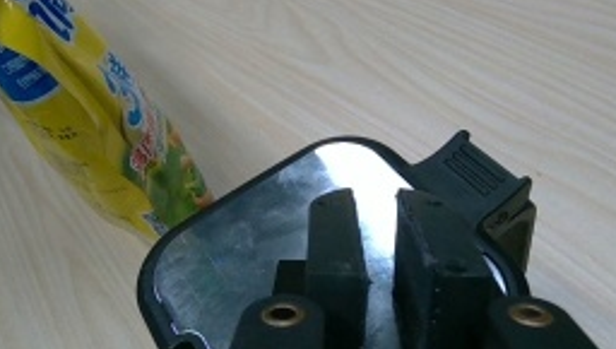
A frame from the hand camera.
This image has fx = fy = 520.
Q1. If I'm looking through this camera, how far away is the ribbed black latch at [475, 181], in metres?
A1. That's 0.116 m.

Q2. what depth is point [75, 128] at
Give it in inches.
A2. About 6.2 in.

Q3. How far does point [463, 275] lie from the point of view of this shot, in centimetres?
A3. Estimated at 7.2 cm.

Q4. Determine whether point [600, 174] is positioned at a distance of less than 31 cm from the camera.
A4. Yes

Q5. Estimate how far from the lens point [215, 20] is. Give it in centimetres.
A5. Close to 35.6 cm.

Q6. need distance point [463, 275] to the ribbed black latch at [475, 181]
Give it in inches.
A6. Best guess: 1.9 in.

